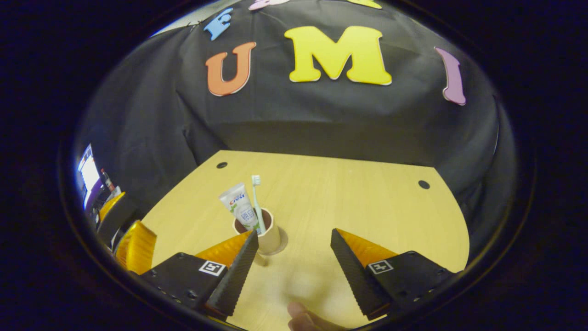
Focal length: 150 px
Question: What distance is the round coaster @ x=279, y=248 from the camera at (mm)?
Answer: Maybe 273 millimetres.

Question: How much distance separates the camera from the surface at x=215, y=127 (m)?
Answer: The camera is 0.59 metres from the surface at x=215, y=127.

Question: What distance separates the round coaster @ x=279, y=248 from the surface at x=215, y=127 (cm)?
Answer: Roughly 63 centimetres in a straight line.

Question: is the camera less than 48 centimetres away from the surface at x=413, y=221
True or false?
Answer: true

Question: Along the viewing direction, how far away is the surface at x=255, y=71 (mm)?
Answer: Depth: 428 millimetres.

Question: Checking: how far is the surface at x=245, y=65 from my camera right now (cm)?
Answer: Maybe 41 centimetres.

